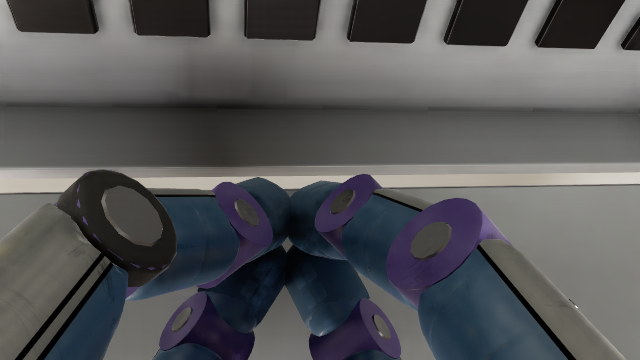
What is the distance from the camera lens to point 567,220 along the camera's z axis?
0.306 metres

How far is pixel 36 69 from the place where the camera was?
10.89 inches

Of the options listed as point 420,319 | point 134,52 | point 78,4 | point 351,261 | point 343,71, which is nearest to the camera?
point 420,319

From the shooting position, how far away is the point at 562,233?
304 mm

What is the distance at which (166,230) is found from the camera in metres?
0.102

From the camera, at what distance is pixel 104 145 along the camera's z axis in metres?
0.282

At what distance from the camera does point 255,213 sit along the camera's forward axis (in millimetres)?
138

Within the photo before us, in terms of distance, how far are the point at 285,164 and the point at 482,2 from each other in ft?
0.418

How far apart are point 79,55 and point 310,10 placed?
0.118m

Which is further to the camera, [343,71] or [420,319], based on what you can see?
[343,71]

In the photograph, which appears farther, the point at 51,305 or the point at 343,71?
the point at 343,71

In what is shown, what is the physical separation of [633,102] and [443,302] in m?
0.323

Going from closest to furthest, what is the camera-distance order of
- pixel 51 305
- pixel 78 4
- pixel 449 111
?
pixel 51 305, pixel 78 4, pixel 449 111

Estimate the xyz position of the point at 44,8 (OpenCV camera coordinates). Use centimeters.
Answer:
(-12.3, -7.6, 24.4)

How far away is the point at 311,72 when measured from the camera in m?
0.298

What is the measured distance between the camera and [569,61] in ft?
1.027

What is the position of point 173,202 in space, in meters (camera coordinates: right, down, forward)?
(-0.030, 0.005, 0.112)

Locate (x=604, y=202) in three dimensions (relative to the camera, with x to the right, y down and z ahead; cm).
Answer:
(16.2, 1.3, 31.3)

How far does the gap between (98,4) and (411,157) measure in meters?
0.175

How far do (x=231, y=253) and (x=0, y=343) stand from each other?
0.064 meters

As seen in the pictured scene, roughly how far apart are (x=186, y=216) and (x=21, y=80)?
21.9cm

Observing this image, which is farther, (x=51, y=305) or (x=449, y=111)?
(x=449, y=111)

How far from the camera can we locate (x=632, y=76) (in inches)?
12.93
